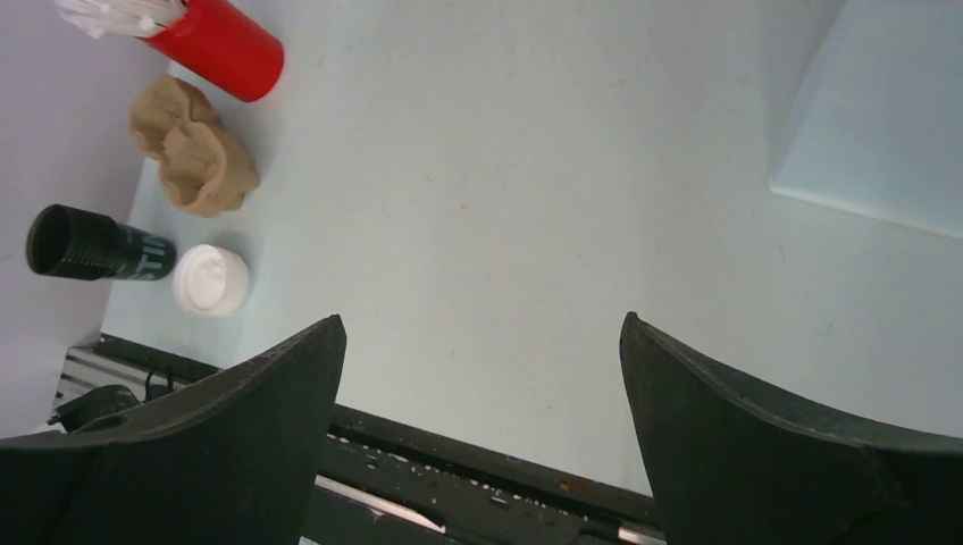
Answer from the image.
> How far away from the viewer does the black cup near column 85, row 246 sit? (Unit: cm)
The black cup near column 85, row 246 sits about 59 cm away.
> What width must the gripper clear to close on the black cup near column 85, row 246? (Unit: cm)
I'd say 8 cm.
